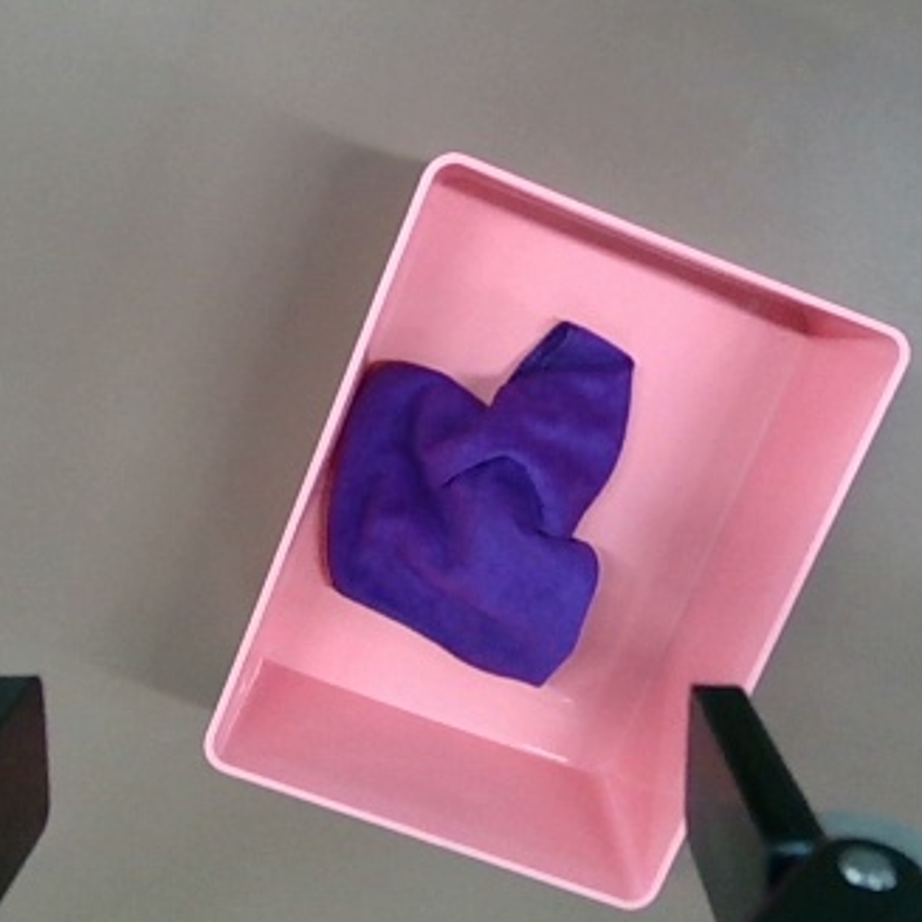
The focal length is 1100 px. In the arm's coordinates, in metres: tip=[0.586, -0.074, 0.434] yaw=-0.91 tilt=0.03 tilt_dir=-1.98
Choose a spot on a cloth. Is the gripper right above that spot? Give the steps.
Cloth: pixel (463, 494)
Spot straight below the gripper: (411, 307)
Error right in the picture ≈ 0.026 m
Error up in the picture ≈ -0.096 m
Picture right, in the arm's axes = (cos(yaw), sin(yaw)) = (cos(-0.91), sin(-0.91)) = (0.614, -0.790)
Picture up, in the arm's axes = (-sin(yaw), cos(yaw)) = (0.790, 0.614)
Move = error right · picture right + error up · picture up = 0.026 · (0.614, -0.790) + (-0.096) · (0.790, 0.614) = (-0.060, -0.079) m
Goal = tip + move = (0.586, -0.074) + (-0.060, -0.079) = (0.526, -0.153) m
Distance to move = √((-0.060)² + (-0.079)²) = 0.099 m
Lined up (within 0.02 m)? 0.099 ≥ 0.02, so no
